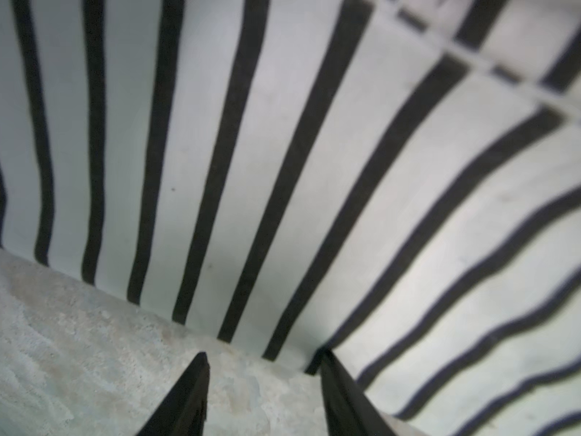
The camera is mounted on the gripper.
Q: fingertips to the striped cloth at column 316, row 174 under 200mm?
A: yep
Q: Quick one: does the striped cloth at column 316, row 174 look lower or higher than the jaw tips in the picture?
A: higher
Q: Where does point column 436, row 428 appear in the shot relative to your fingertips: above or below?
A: below
